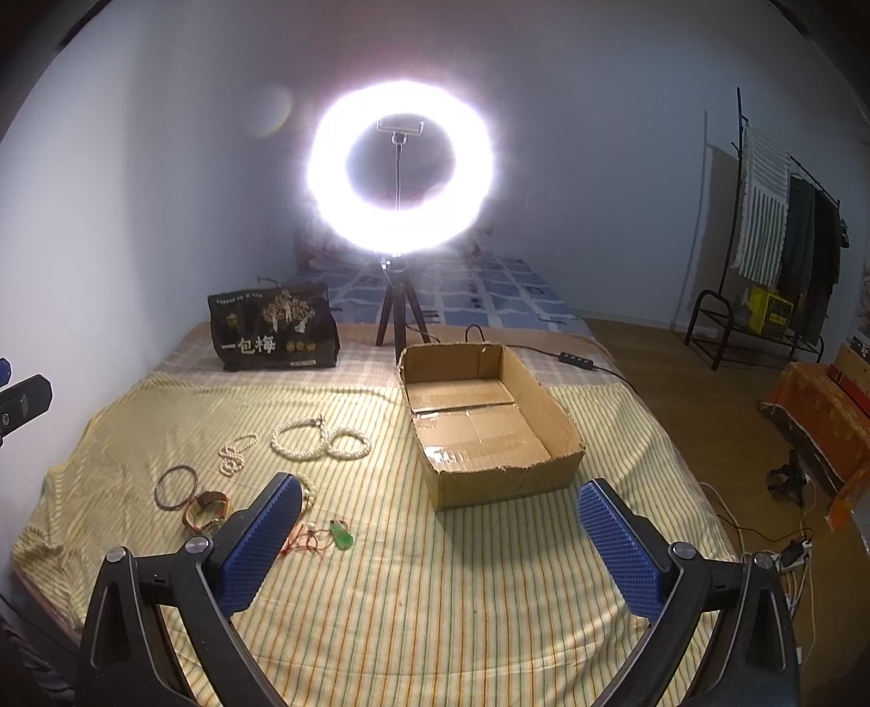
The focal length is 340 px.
**In this gripper camera view, is the box at (493,438) too wide to fit between fingers that open to 40 cm? True or false?**
False

**Given the box at (493,438), is the clothes rack at (723,320) left or right of it in the image?**
Right

**With the box at (493,438) as the destination, does the clothes rack at (723,320) travel closer to the camera or farther from the camera?**
Closer

